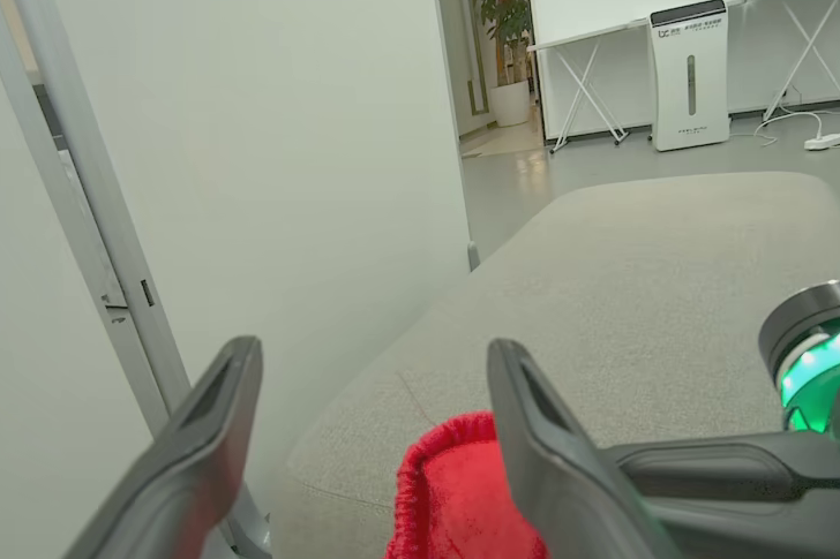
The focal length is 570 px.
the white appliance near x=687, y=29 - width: 34 cm.
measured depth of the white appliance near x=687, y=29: 262 cm.
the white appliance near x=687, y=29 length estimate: 66 cm.
